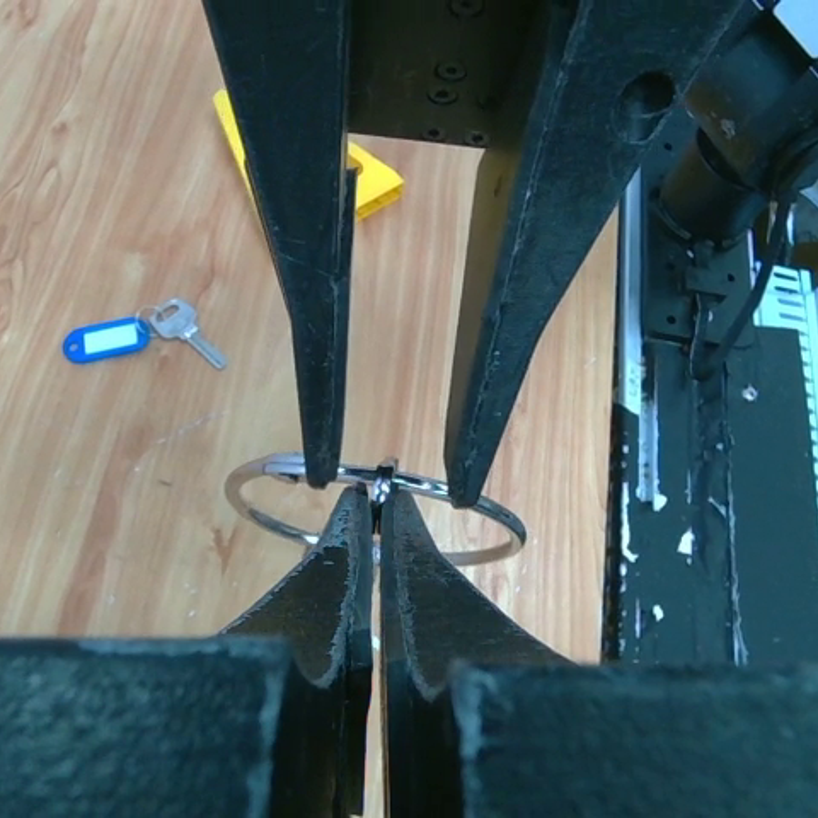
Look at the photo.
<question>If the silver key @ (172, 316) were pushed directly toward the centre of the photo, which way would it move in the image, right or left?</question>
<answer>right</answer>
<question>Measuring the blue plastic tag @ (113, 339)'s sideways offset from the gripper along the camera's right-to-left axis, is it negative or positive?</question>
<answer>positive</answer>
